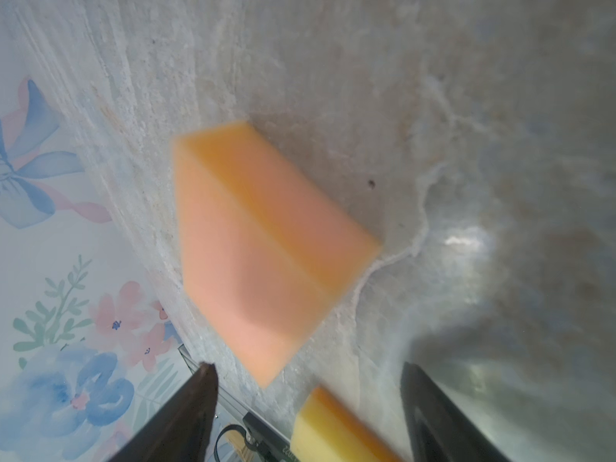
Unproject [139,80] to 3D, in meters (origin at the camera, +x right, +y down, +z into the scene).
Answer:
(-0.092, -0.078, 0.143)

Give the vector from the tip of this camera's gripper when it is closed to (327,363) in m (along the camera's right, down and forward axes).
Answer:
(0.011, 0.018, 0.048)

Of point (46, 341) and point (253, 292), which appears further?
point (46, 341)

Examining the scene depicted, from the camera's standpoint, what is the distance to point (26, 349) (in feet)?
1.086

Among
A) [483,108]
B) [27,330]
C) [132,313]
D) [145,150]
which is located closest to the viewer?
[483,108]

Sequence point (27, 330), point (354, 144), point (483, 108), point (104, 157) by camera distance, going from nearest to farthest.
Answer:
1. point (483, 108)
2. point (354, 144)
3. point (104, 157)
4. point (27, 330)

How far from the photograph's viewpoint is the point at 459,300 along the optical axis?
0.250 feet

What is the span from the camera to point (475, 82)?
53mm

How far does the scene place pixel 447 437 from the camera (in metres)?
0.063

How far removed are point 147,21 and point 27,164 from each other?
363mm

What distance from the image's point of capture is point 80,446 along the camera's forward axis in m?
0.371

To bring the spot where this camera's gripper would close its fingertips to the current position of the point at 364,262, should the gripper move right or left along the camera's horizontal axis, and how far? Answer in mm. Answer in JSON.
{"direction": "right", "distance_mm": 18}

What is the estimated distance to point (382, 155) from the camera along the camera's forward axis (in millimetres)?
73

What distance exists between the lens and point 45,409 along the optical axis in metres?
0.344

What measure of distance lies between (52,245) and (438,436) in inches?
18.56

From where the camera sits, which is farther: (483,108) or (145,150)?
(145,150)

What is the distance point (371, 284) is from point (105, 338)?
46.1cm

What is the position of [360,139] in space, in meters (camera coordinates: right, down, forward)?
(0.015, -0.025, 0.075)

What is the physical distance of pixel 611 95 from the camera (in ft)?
0.141

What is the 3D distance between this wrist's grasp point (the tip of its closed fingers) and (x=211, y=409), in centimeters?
3.3

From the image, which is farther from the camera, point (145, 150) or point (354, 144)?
point (145, 150)

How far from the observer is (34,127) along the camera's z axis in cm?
33.9

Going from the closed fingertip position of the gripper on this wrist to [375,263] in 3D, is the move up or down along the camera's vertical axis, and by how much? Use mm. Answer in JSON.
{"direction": "up", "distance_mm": 40}

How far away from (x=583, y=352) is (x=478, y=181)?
0.150ft

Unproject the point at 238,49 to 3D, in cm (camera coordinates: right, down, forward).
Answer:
(-2.4, -5.9, 8.9)

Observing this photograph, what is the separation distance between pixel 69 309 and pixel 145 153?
1.054ft

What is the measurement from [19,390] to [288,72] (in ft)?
1.617
